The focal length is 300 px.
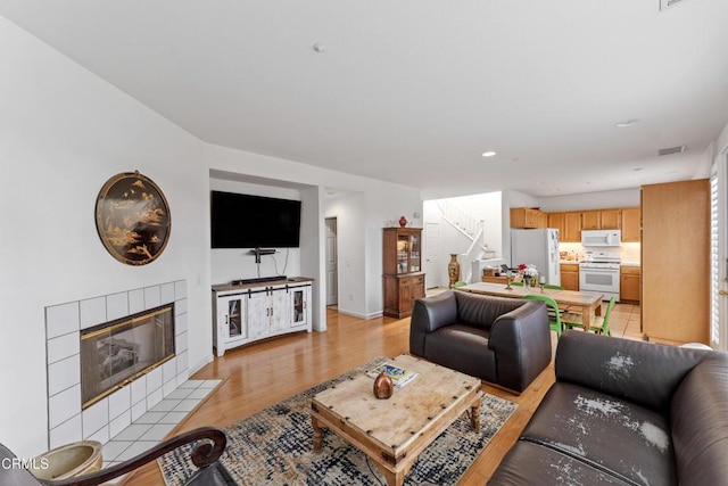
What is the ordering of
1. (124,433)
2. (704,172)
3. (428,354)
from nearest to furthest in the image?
(124,433), (428,354), (704,172)

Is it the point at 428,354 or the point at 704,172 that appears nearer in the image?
the point at 428,354

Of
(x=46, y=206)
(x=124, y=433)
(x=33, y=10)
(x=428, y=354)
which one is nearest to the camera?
(x=33, y=10)

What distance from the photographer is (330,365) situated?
336 centimetres

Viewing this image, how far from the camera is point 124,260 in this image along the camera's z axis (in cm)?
229

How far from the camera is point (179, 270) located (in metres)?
2.96

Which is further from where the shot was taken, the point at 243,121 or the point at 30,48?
the point at 243,121

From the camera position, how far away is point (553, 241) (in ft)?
21.5

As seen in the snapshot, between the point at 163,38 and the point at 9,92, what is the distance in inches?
32.5

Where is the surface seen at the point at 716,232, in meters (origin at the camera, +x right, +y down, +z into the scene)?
(3.79, -0.11, 3.23)

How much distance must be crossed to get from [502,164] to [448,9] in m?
3.38

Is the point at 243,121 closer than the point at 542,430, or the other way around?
the point at 542,430

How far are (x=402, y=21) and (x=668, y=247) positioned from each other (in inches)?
181

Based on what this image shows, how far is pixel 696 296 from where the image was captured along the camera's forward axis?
147 inches

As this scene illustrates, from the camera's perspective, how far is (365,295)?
17.6 feet

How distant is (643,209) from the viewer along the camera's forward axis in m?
4.07

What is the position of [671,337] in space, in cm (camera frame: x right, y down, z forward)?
(397, 122, 388)

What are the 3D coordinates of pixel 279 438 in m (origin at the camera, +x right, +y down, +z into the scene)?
(-0.60, 1.37, 2.11)

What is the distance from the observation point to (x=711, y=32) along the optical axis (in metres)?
1.63

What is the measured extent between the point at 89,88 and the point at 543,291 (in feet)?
16.1

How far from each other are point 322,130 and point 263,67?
3.58 feet

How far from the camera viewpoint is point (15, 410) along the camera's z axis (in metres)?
1.57

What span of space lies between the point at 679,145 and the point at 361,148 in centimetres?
382
